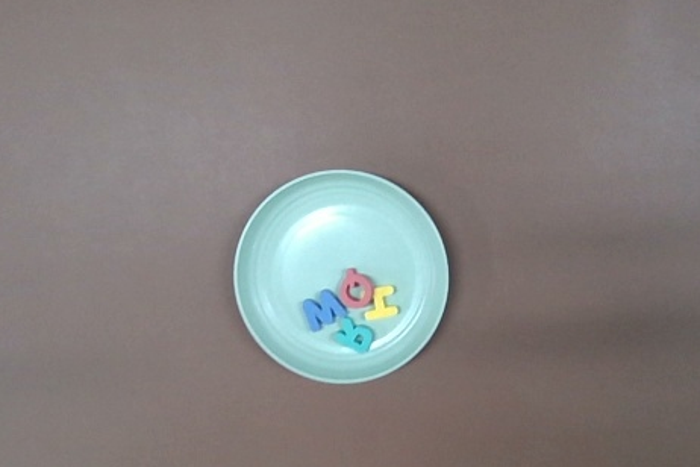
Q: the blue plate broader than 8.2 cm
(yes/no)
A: Yes
